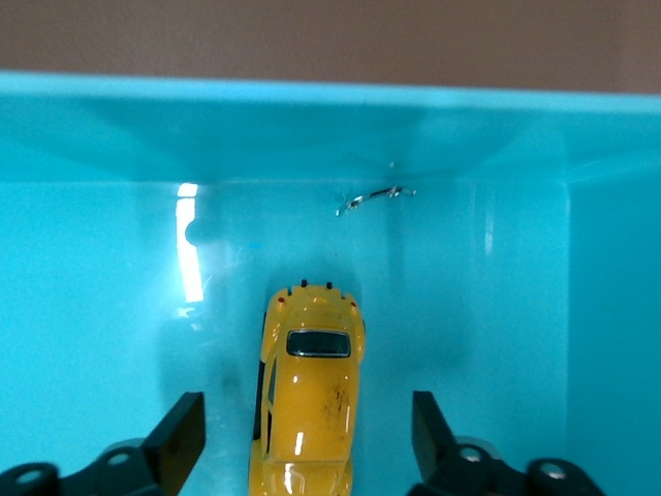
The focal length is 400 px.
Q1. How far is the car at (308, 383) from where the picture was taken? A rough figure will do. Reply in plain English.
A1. The car at (308, 383) lies at roughly 15 centimetres from the camera.

